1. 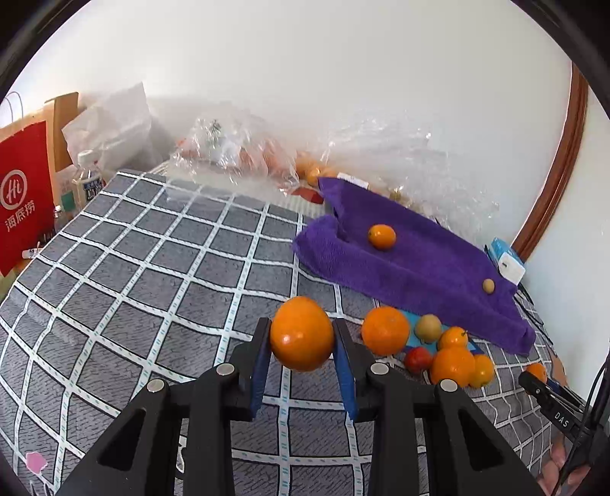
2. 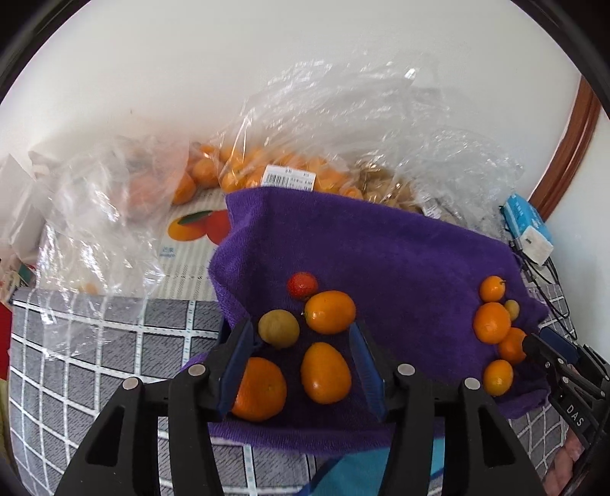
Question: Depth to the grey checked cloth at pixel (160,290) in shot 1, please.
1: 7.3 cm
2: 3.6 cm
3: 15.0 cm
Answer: 3

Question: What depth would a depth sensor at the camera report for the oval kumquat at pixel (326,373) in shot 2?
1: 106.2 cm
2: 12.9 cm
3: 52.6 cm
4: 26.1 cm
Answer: 2

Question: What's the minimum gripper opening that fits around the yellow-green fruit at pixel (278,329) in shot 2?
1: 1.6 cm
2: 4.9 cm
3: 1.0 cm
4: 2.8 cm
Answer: 4

